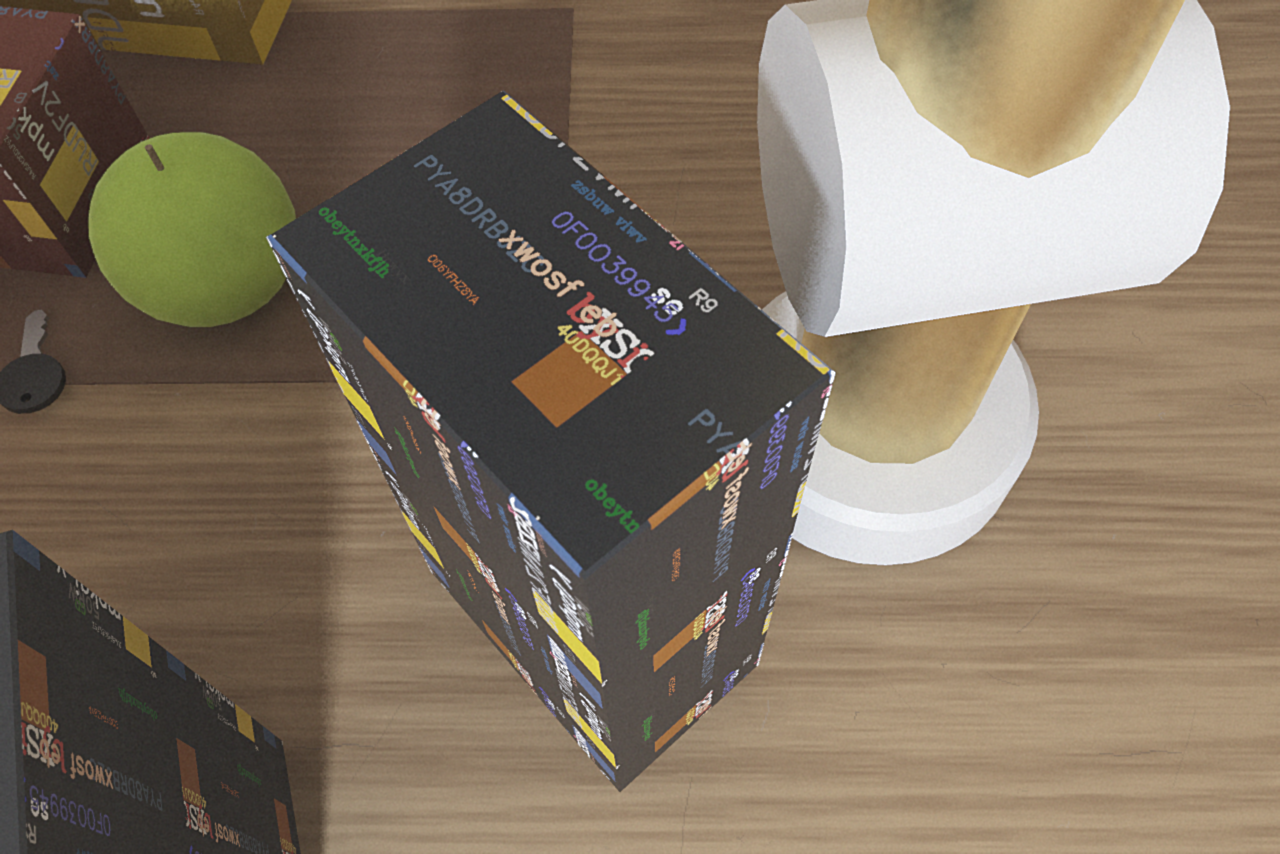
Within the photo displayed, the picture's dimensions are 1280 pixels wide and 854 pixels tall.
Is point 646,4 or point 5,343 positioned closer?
point 5,343

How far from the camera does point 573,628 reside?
0.212 metres

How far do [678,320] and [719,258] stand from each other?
23.5 centimetres

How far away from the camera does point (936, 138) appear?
22.3cm

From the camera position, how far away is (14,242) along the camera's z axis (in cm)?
41.2

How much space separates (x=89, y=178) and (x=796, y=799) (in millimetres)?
348

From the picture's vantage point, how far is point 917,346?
285 mm

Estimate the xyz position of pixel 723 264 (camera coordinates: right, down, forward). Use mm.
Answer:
(33, -64, 427)

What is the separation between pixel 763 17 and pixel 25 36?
0.993ft

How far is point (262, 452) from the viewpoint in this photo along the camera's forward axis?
1.274 ft

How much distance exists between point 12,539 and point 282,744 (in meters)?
0.161

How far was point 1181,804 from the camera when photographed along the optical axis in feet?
1.063

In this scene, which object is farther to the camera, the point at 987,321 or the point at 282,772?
the point at 282,772

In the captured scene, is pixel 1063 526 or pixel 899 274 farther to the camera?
pixel 1063 526

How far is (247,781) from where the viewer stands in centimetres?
29.0

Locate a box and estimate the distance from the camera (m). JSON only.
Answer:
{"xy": [566, 419], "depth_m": 0.189}

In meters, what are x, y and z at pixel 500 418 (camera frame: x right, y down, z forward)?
(-0.024, -0.001, 0.189)

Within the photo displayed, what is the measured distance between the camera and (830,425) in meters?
0.339
